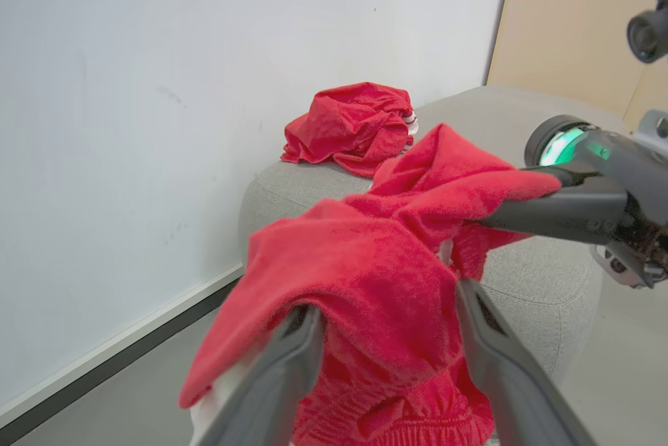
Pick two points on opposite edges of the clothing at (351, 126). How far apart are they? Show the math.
Real size: about 13.5 cm
Edges: (343, 168), (360, 84)
Size in the image = sqrt((360 - 343)^2 + (168 - 84)^2) = 86 px
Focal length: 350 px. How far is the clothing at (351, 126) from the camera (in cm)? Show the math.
Distance = focal length * real size / size in the image = 350 * 13.5 / 86 = 54.9 cm
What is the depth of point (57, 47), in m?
0.39
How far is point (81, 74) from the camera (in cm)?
42.6
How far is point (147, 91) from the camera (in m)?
0.50
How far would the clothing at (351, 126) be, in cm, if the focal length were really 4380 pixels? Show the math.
Distance = focal length * real size / size in the image = 4380 * 13.5 / 86 = 687.6 cm
